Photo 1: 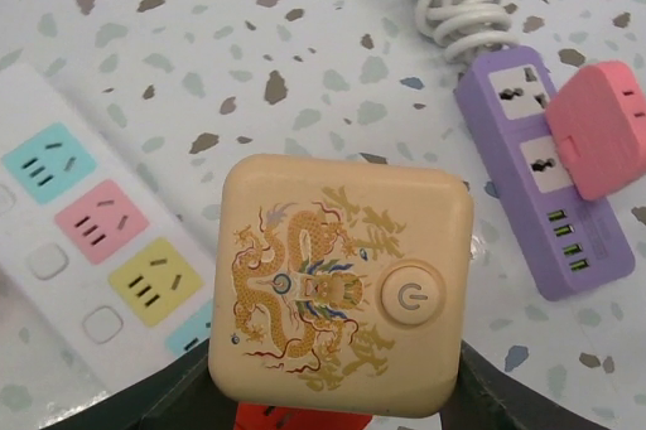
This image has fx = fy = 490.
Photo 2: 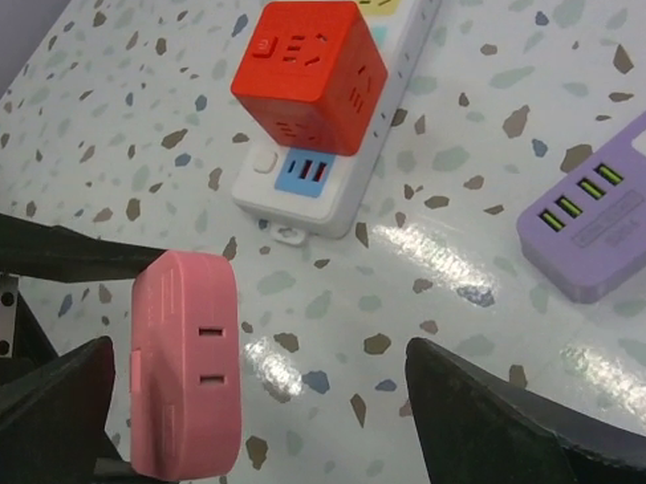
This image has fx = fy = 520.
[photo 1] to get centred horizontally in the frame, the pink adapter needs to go left.
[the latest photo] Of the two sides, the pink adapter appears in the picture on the left.
